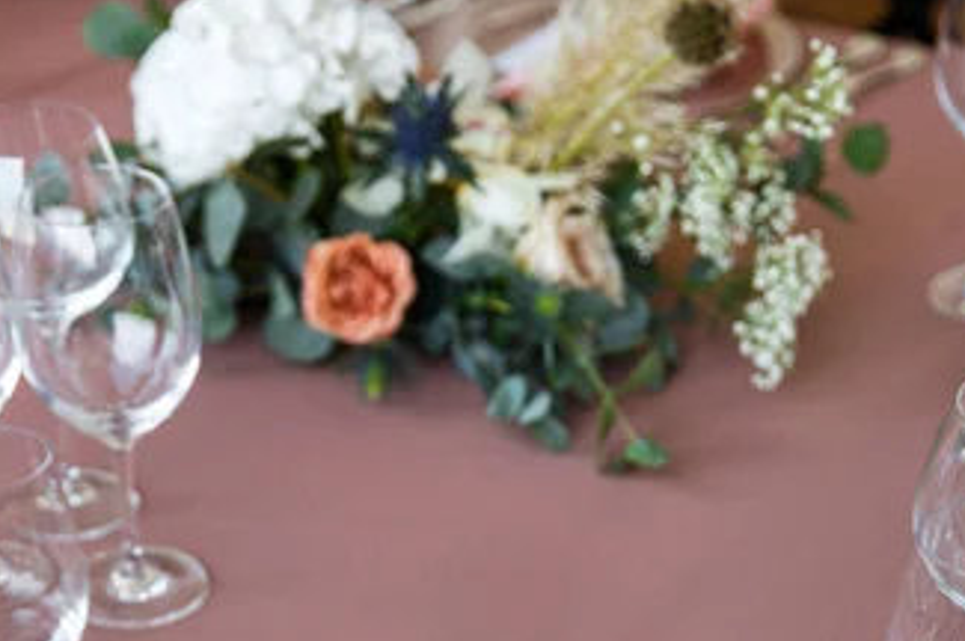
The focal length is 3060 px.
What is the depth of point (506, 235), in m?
1.722
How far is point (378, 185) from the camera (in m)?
1.746
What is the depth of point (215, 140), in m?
1.712
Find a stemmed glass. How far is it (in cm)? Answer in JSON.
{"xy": [129, 393], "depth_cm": 157.2}
